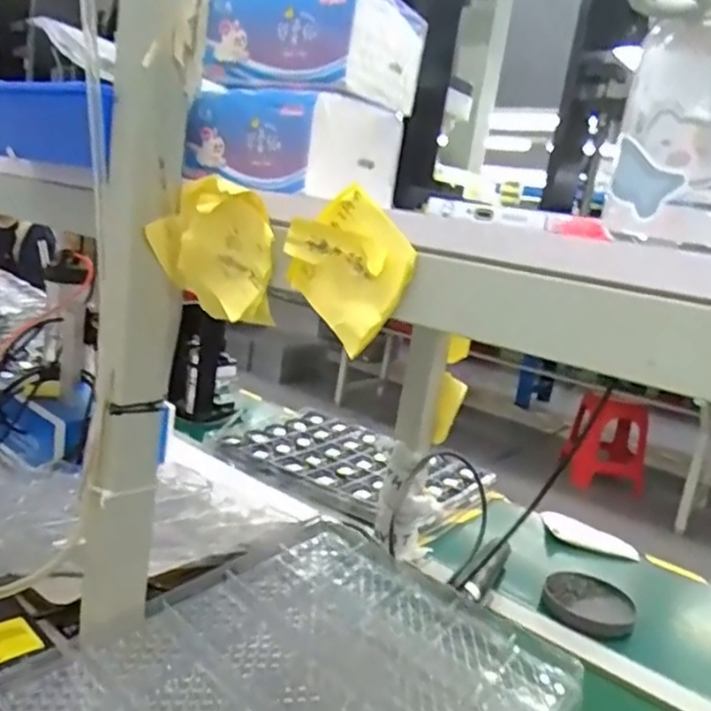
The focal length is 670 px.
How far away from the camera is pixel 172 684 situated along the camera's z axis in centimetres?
50.0

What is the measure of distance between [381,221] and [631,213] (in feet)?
0.439

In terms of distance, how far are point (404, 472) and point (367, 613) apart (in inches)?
10.43

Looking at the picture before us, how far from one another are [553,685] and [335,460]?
64.3 cm

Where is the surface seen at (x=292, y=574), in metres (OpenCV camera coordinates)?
(-0.062, 0.215, 0.656)

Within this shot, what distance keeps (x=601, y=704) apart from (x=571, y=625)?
0.173 m

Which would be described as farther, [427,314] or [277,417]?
[277,417]

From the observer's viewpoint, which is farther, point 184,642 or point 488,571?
point 488,571

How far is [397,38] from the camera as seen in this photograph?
1.549 feet

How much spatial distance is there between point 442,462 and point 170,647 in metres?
0.744

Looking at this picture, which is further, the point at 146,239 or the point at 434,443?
the point at 434,443

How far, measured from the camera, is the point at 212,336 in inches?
51.25

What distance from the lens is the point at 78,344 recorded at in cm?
94.5

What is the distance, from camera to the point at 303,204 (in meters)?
0.445

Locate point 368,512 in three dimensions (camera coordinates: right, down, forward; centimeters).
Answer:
(2.0, 23.4, 99.4)

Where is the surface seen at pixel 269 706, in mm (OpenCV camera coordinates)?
(-64, 262, 499)

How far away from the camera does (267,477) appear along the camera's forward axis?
1094 mm

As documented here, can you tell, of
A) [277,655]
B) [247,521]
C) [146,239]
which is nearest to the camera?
[146,239]

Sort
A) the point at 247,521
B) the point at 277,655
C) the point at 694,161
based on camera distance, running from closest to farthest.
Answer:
the point at 694,161 < the point at 277,655 < the point at 247,521

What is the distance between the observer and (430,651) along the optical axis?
1.894ft

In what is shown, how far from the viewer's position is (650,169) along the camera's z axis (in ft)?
1.024

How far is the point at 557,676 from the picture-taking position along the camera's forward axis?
55.8cm

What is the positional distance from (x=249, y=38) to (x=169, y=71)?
2.46 inches
